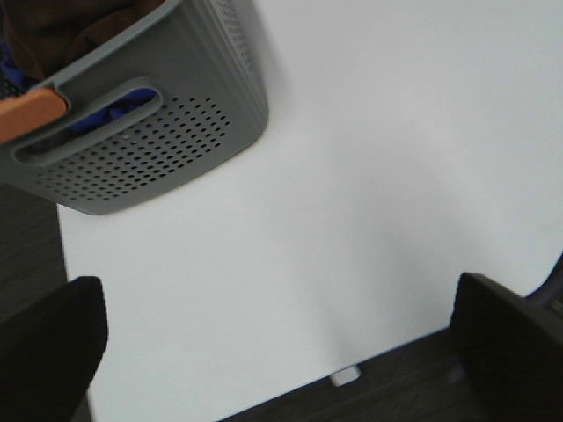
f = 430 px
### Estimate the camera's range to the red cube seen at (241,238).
I don't see the red cube anywhere in the frame.

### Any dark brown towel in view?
Yes

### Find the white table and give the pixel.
(352,176)

